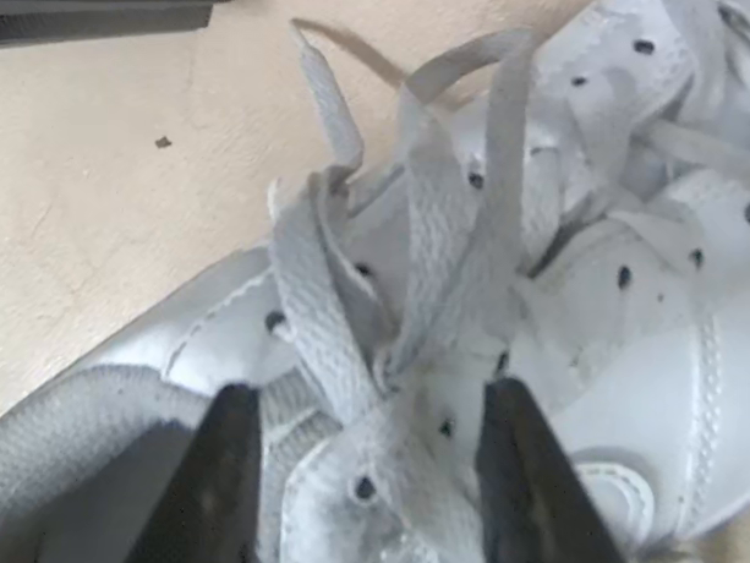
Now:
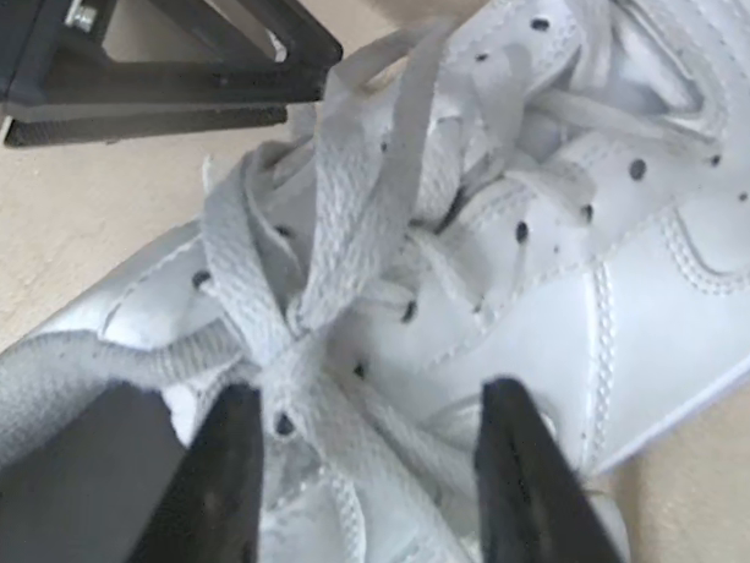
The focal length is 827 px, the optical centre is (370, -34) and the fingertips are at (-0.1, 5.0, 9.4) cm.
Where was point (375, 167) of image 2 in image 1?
[472, 207]
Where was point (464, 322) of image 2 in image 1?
[559, 376]
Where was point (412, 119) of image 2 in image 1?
[508, 151]
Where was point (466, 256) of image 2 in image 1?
[564, 304]
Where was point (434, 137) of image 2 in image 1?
[531, 171]
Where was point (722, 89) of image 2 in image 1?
out of view
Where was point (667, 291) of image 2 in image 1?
out of view
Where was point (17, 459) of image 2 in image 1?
[67, 491]
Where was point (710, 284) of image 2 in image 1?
out of view
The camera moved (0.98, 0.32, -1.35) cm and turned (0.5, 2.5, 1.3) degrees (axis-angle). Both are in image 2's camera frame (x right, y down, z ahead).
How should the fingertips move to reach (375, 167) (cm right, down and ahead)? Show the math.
Match in image 1: (472, 207)
Lens distortion: small
Corrected for the turn = (472, 207) rotated by (-0.5, -2.5, -1.3) degrees = (441, 212)
Shift in x = 441 - 375 = 66 px
Pixels from centre = 441 - 370 = 71 px
Depth = (focal length × move right - pixels from centre × move ahead) / shift = (827 × 0.98 - 71 × (-1.35)) / 66 = (810.46 - (-95.85)) / 66 = 906.31 / 66 = 13.7 cm
Right of the camera ≈ 0.1 cm
Down from the camera ≈ 3.1 cm
Offset = (right, down, depth) - fingertips = (0.1, 3.1, 13.7) - (-0.1, 5.0, 9.4) = (0.2, -1.9, 4.3) cm
Between the fingers? no
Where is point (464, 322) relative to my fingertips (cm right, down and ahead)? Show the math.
Match in image 1: (559, 376)
Lens distortion: small
Corrected for the turn = (559, 376) rotated by (-0.5, -2.5, -1.3) degrees = (531, 377)
Shift in x = 531 - 464 = 67 px
Pixels from centre = 531 - 370 = 161 px
Depth = (focal length × move right - pixels from centre × move ahead) / shift = (827 × 0.98 - 161 × (-1.35)) / 67 = (810.46 - (-217.35)) / 67 = 1027.81 / 67 = 15.3 cm
Right of the camera ≈ 1.8 cm
Down from the camera ≈ 6.2 cm
Offset = (right, down, depth) - fingertips = (1.8, 6.2, 15.3) - (-0.1, 5.0, 9.4) = (1.9, 1.2, 5.9) cm
Between the fingers? no
